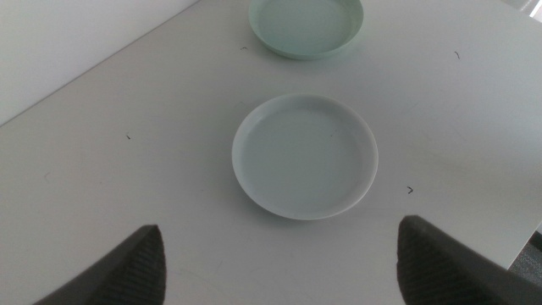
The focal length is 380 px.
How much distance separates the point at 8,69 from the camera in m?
0.503

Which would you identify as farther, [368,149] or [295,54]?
[295,54]

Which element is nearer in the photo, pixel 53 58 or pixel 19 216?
pixel 19 216

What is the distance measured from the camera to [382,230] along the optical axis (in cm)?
46.3

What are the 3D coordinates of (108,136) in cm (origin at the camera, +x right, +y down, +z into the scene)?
(-23.6, -2.3, 56.2)

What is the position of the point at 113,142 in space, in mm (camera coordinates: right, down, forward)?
(-227, -14, 556)

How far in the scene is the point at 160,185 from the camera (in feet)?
1.683

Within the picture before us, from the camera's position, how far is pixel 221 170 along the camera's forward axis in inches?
20.57

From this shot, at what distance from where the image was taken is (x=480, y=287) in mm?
77

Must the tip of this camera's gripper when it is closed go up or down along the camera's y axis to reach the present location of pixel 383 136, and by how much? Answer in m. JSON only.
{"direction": "up", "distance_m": 0.053}

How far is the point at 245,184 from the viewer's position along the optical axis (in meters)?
0.481

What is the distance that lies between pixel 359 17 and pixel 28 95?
527mm

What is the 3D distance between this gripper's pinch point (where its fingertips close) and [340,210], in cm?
34.5

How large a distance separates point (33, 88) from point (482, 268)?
0.608m

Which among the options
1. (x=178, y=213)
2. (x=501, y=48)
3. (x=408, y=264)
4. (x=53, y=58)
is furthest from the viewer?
(x=501, y=48)

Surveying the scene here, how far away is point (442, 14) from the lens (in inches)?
26.11

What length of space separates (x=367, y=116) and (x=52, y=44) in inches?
17.56

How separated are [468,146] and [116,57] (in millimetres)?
557

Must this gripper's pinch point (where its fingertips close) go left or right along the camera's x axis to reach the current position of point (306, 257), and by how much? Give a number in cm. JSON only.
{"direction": "right", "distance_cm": 3.9}

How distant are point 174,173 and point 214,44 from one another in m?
0.259

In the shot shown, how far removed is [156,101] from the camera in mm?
599

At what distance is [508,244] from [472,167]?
0.339ft

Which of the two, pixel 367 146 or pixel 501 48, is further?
pixel 501 48

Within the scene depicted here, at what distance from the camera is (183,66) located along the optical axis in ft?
2.091

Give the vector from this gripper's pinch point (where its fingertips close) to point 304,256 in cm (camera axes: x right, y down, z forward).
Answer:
(3.6, 9.1, 33.1)

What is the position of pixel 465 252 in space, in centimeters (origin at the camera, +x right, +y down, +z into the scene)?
(4.7, 2.4, 9.2)

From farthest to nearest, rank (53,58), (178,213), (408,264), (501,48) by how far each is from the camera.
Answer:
(501,48) → (53,58) → (178,213) → (408,264)
